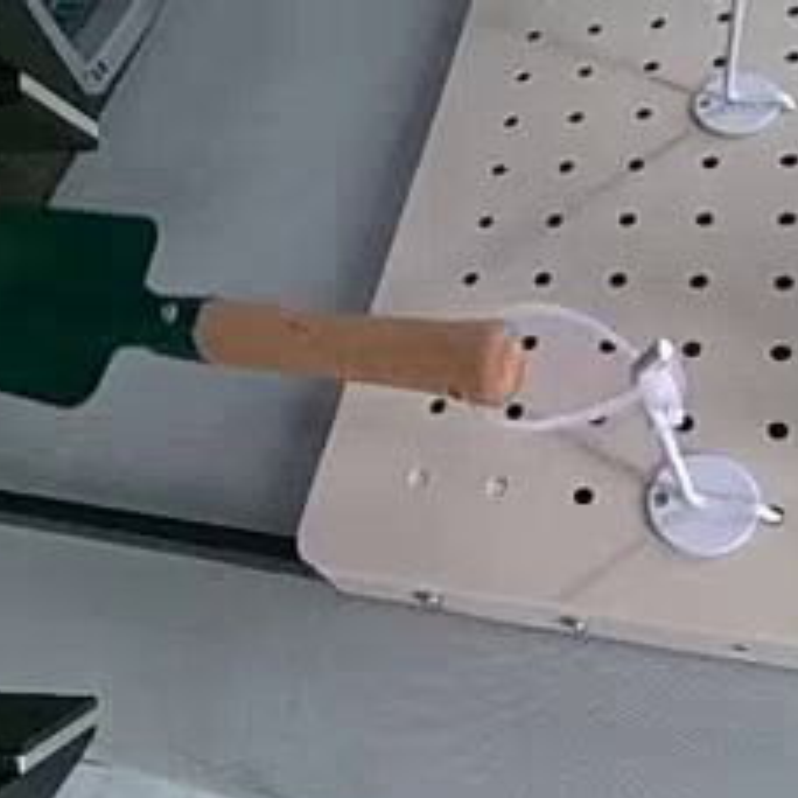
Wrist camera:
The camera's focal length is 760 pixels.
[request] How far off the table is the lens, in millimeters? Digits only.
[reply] 263
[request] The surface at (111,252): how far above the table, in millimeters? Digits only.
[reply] 120
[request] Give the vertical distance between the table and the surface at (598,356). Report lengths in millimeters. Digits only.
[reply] 31
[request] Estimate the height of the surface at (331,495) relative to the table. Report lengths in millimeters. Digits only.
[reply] 32
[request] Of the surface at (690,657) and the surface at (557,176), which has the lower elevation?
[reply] surface at (690,657)
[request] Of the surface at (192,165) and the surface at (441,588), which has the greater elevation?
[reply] surface at (441,588)
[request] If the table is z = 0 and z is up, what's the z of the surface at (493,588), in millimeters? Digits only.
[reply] 32
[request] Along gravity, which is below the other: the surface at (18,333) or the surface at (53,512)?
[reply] surface at (53,512)
